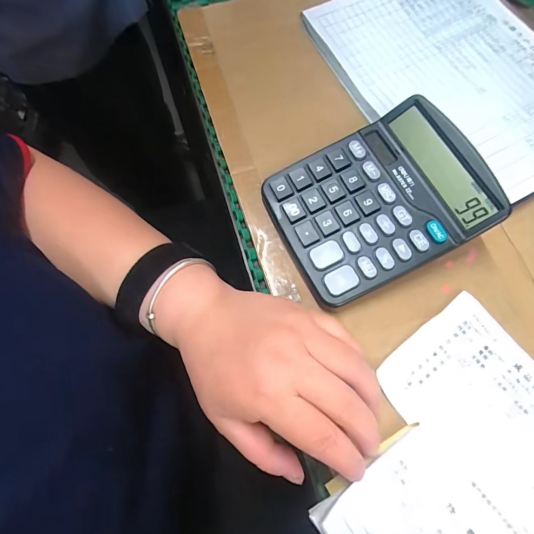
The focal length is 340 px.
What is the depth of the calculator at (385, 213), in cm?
24.7
